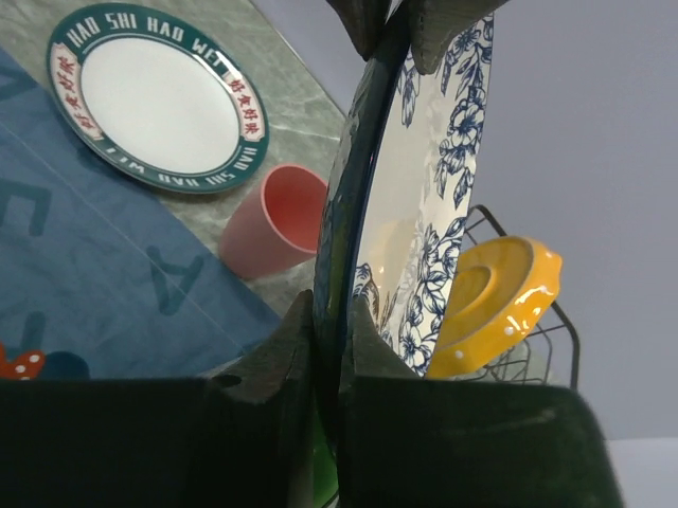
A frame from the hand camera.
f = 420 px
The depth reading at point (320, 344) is one hundred millimetres.
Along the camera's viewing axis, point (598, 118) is four hundred seventy-one millimetres out.
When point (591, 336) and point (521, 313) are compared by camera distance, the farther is point (591, 336).
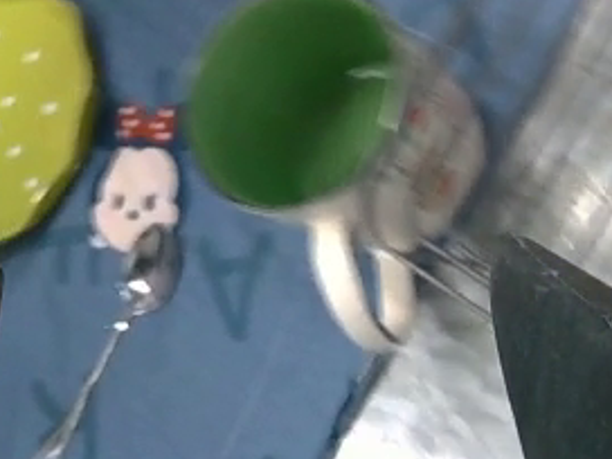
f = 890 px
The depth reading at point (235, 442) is four hundred sixty-two millimetres.
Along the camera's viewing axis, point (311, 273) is four hundred fifty-two millimetres out.
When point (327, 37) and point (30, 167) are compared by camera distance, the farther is point (30, 167).
